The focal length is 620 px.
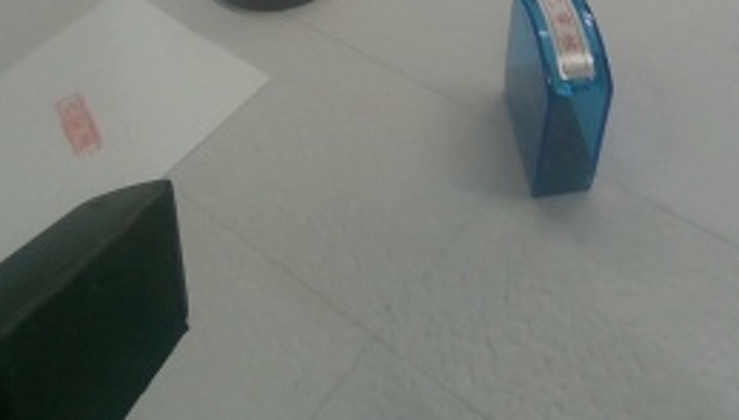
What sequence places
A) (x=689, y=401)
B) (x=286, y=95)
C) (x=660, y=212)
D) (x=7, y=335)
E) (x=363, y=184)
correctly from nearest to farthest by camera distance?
(x=7, y=335) < (x=689, y=401) < (x=660, y=212) < (x=363, y=184) < (x=286, y=95)

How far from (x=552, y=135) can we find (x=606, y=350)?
0.07 meters

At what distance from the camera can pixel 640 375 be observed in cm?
18.0

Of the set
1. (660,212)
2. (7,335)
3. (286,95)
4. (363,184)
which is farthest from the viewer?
(286,95)

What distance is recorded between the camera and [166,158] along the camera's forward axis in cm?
24.7

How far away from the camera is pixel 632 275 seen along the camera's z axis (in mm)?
195

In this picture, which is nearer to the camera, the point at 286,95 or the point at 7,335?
the point at 7,335

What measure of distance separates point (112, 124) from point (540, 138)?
0.17m

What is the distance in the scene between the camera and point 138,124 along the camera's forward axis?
25.8 cm

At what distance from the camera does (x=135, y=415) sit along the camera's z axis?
199 millimetres

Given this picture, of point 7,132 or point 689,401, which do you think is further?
point 7,132

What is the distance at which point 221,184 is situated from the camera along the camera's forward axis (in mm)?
237

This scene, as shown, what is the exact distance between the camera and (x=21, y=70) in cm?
28.4

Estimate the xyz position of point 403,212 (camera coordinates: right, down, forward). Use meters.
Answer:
(0.013, 0.001, 0.219)

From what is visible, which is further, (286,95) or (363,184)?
(286,95)

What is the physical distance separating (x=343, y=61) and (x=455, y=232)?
0.307 feet

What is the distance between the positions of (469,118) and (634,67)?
0.232 feet

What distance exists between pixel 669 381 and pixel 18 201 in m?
0.24

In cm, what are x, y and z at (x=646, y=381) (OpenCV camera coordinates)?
(8.2, 5.0, 17.9)

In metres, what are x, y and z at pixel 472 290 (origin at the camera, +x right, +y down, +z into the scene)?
(0.034, 0.026, 0.201)

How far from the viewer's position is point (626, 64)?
238 mm

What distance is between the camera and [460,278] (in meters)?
0.20

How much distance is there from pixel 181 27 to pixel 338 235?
0.443 ft
